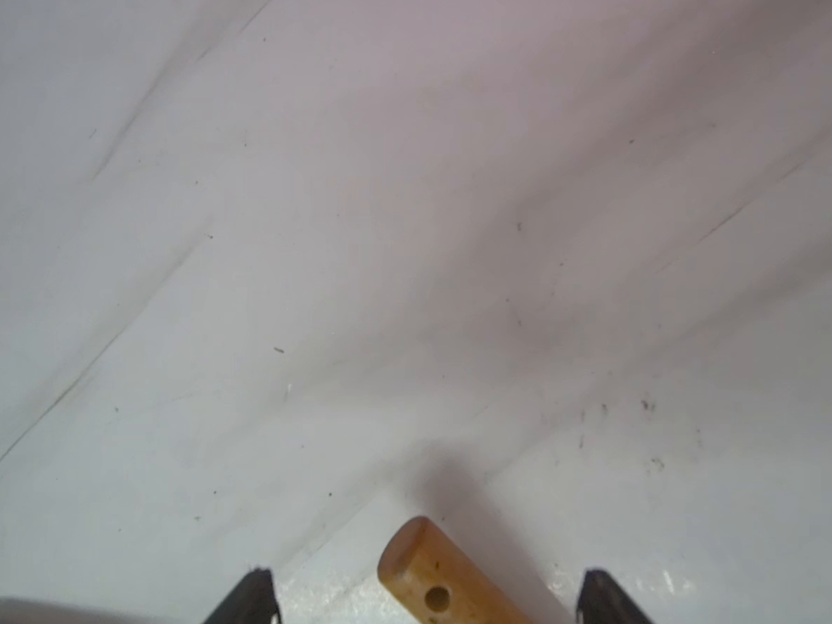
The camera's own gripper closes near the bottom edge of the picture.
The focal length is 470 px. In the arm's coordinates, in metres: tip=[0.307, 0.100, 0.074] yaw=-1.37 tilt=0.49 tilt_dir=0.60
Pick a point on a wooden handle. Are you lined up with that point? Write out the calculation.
Wooden handle: at (431, 575)
Where the gripper would land: (464, 492)
Gap right in the picture ≈ -0.006 m
Gap up in the picture ≈ -0.013 m
Picture right, in the arm's axes = (cos(yaw), sin(yaw)) = (cos(-1.37), sin(-1.37)) = (0.199, -0.980)
Picture up, in the arm's axes = (-sin(yaw), cos(yaw)) = (0.980, 0.199)
Move = gap right × picture right + gap up × picture up = -0.006 × (0.199, -0.980) + (-0.013) × (0.980, 0.199) = (-0.014, 0.003) m
Target = tip + move = (0.307, 0.100) + (-0.014, 0.003) = (0.293, 0.103) m
Distance to move = √((-0.014)² + 0.003²) = 0.014 m
Lined up (within 0.02 m)? 0.014 < 0.02, so yes
